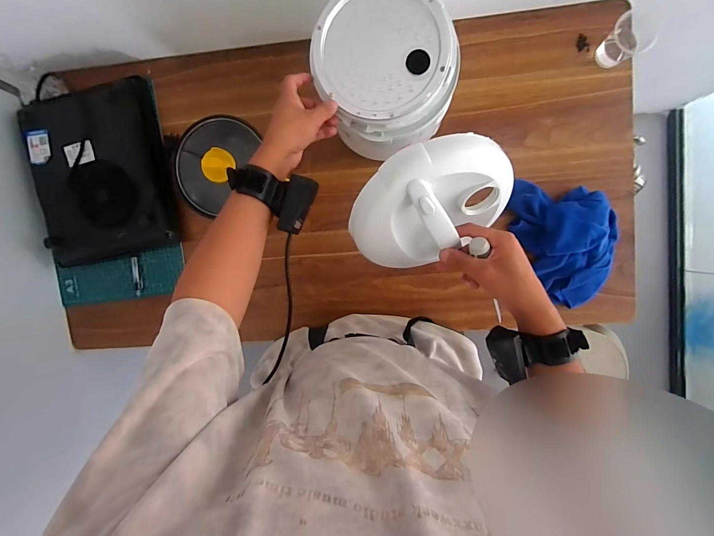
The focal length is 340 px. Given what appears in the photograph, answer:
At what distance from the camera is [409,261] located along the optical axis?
449 mm

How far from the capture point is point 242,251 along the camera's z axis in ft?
1.29

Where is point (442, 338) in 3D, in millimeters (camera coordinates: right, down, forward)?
(165, 136, 656)

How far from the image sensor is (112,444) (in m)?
0.25

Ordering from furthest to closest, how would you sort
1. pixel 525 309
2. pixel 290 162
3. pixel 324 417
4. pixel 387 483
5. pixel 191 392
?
pixel 290 162 > pixel 525 309 > pixel 324 417 > pixel 191 392 > pixel 387 483

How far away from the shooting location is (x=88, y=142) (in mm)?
680

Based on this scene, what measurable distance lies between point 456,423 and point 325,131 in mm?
409

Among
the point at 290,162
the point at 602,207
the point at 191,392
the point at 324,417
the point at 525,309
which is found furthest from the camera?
the point at 602,207

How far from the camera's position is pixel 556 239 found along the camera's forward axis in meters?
0.62

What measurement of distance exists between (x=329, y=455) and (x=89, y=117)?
30.23 inches

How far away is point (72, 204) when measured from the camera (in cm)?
69.1

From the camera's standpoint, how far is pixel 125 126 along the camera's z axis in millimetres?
696

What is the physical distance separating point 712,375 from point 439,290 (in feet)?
4.34

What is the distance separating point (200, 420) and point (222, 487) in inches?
2.10

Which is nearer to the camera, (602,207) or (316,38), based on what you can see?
(316,38)

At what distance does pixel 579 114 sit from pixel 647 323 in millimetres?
1302

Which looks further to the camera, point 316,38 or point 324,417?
point 316,38

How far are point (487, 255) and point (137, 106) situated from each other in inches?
29.54

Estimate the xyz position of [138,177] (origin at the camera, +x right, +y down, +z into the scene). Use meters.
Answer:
(-0.445, -0.185, 0.693)

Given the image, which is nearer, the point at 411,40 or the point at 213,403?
the point at 213,403

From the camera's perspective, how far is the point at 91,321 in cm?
81.4

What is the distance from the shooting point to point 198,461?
25.2 cm

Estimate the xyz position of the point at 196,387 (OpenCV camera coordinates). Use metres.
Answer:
(-0.138, 0.103, 0.294)
